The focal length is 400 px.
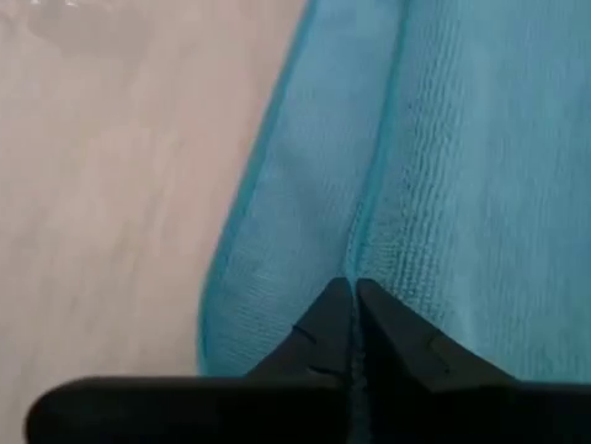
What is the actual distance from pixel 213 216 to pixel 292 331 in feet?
0.243

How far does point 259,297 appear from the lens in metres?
0.126

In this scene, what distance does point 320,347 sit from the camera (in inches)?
2.60

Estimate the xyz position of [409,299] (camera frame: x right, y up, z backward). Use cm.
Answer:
(3.3, -2.2, -11.3)

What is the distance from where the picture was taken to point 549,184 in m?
0.131

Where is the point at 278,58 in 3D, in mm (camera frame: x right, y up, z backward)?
(-6, 64, -157)

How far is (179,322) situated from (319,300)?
0.059 m

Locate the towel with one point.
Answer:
[514, 185]

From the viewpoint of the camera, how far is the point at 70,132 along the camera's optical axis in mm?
151

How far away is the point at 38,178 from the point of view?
5.69 inches

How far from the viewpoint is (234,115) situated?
15.1 cm

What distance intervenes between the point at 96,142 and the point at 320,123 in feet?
0.270

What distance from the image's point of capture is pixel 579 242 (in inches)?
4.96

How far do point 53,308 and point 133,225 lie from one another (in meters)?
0.035

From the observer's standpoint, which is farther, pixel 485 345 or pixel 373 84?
pixel 373 84

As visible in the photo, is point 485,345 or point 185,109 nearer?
point 485,345

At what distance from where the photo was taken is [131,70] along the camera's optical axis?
0.159 m
